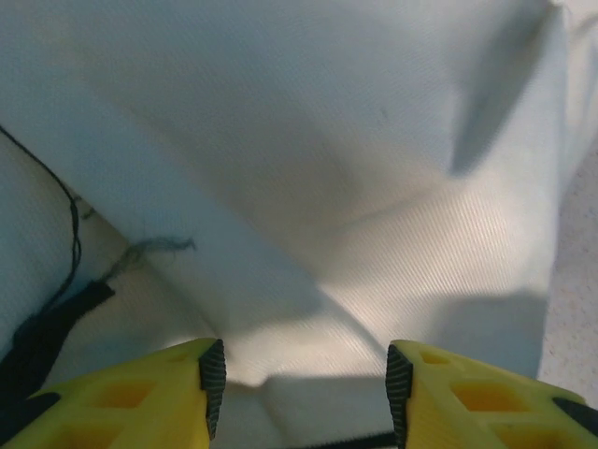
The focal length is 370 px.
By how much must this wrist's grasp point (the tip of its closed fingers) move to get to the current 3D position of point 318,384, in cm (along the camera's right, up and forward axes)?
(0.5, -1.6, 1.9)

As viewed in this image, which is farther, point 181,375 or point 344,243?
point 344,243

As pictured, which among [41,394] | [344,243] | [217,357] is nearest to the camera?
[41,394]

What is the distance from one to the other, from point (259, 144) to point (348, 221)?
3.5 cm

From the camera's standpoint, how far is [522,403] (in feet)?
0.201

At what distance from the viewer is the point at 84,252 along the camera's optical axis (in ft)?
0.281

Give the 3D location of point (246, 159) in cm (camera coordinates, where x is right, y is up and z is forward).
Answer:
(-1.4, 1.7, 9.6)

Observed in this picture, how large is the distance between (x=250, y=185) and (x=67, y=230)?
45mm

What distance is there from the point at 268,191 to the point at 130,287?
43mm

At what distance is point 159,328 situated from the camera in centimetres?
9.4

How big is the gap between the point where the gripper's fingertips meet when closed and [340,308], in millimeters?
22

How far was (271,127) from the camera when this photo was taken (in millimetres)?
95

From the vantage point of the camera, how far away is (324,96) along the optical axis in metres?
0.099

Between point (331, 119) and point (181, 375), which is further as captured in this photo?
point (331, 119)

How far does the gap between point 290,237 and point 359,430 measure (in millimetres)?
68

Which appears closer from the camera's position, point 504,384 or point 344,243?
point 504,384

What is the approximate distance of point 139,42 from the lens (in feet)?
0.276

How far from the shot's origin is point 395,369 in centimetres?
8.5

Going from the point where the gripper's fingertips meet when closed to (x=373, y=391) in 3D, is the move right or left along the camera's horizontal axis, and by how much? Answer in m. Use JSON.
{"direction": "right", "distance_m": 0.023}

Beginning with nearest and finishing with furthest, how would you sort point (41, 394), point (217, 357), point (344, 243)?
point (41, 394) → point (217, 357) → point (344, 243)

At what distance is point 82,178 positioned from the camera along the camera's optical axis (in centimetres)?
8.2

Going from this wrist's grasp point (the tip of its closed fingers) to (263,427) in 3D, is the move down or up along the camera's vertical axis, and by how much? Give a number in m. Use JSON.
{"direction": "down", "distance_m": 0.027}

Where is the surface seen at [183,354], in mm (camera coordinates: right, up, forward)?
(-25, -29, 80)

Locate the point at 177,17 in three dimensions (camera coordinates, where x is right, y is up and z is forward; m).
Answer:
(-0.029, 0.049, 0.086)

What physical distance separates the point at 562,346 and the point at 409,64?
34.4 cm

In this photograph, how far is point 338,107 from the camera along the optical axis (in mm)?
101

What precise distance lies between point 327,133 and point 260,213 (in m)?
0.029
